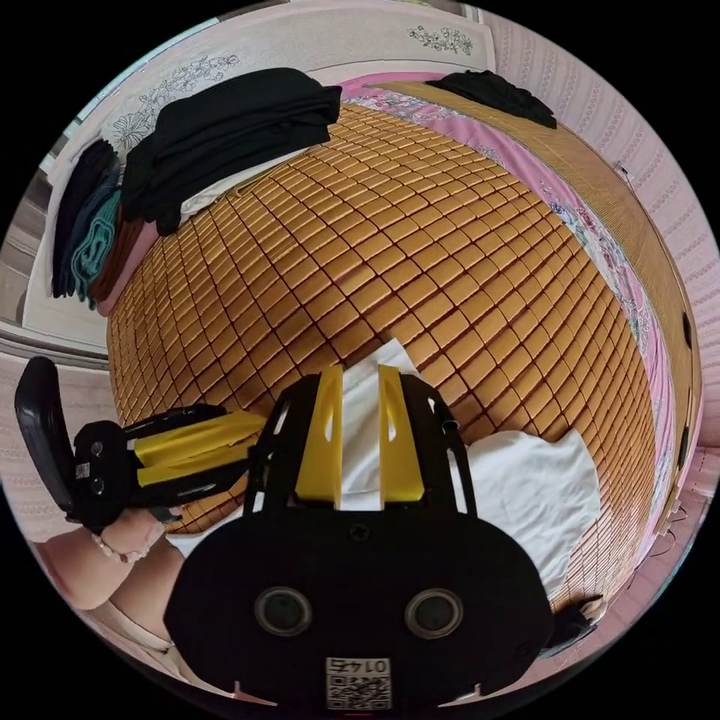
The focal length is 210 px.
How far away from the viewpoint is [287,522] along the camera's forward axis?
4.5 cm

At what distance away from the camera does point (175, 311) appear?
0.239 meters

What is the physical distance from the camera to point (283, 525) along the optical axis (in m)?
0.044

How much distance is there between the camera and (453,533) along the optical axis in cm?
4.1

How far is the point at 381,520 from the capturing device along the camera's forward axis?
0.046 metres
